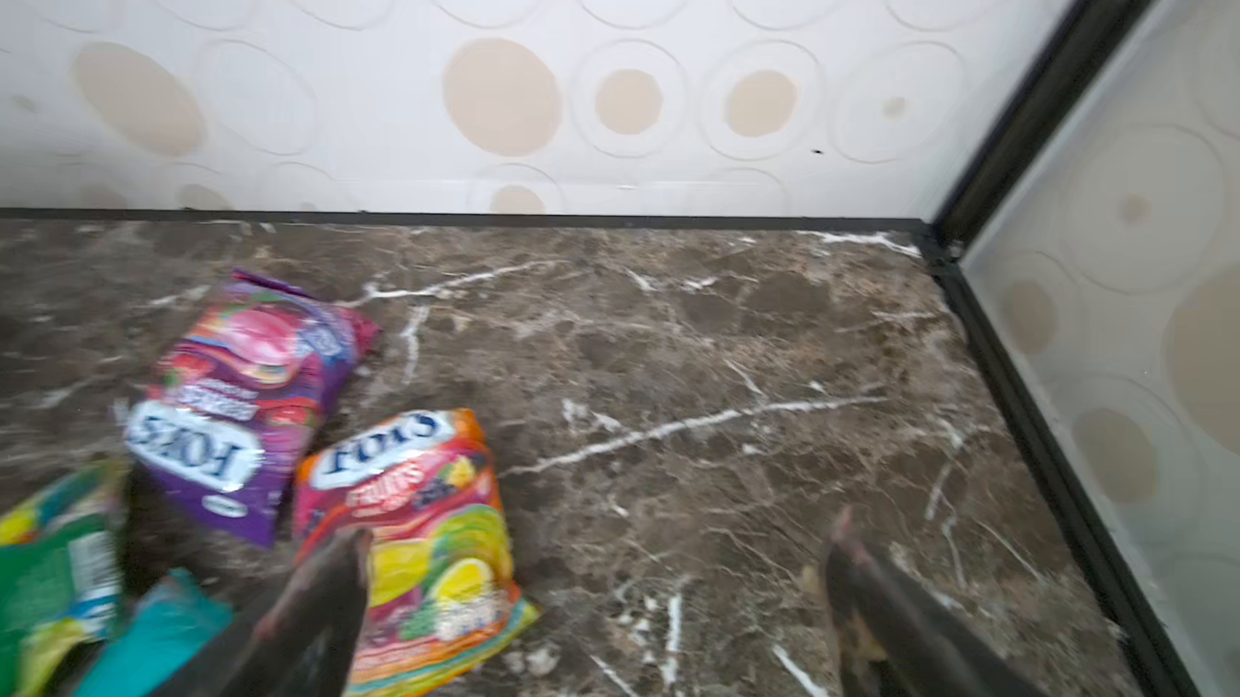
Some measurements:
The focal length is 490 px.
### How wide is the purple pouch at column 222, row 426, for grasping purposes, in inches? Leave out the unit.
4.4

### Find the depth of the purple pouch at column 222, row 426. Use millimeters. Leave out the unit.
310

